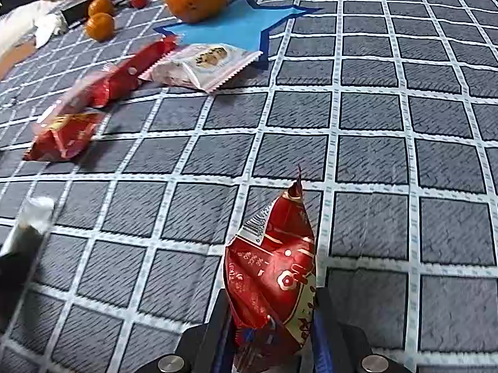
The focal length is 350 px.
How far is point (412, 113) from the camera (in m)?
0.184
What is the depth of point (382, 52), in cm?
22.1
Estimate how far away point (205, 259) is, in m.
0.155
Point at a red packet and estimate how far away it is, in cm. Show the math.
Position in the image: (271, 257)
Opposite edges: (225, 284), (315, 272)
Apparent size = sqrt((315 - 225)^2 + (284 - 272)^2) = 91 px
Real size: about 2.8 cm
Distance from the camera = focal length * real size / apparent size = 350 * 2.8 / 91 = 10.8 cm
